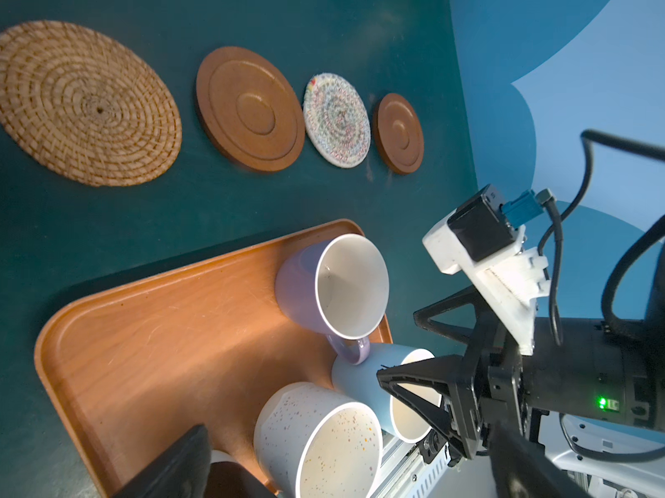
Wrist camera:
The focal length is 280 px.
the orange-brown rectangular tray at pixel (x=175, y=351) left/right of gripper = left
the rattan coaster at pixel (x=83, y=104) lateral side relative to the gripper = left
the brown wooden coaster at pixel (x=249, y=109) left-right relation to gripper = left
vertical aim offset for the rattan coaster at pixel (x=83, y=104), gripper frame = 9.9 centimetres up
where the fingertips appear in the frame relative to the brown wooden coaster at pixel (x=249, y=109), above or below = below
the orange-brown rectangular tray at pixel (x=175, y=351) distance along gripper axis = 11.9 centimetres
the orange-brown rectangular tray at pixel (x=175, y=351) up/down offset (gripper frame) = 6.9 centimetres down
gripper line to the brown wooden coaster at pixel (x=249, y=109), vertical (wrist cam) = 9.9 centimetres up
